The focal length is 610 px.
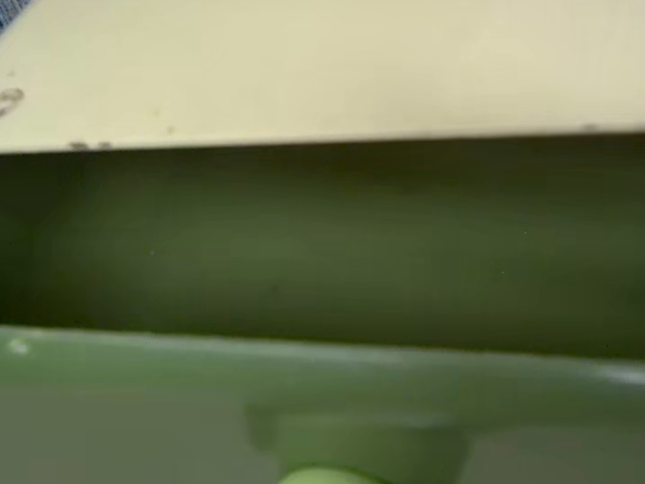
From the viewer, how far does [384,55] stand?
0.105 meters

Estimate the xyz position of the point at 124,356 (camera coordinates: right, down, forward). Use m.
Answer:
(-0.026, 0.014, 0.083)

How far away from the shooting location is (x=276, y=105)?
0.101 m

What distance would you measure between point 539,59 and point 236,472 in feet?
0.258

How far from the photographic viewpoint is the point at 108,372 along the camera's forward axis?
84 millimetres

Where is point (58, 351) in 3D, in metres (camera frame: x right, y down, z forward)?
(-0.036, 0.014, 0.085)

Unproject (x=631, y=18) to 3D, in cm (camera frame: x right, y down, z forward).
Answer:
(5.2, -3.5, 10.0)

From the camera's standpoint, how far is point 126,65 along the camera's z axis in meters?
0.120

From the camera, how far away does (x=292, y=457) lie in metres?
0.090

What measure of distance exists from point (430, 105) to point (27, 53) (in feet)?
0.299

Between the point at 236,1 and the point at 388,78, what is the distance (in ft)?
0.154

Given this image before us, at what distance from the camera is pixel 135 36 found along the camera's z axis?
12.7 centimetres

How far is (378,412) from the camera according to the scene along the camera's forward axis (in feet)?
0.253

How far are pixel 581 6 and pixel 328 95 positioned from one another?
48 millimetres

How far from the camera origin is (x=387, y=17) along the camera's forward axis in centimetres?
11.4

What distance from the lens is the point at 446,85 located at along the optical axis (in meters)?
0.097
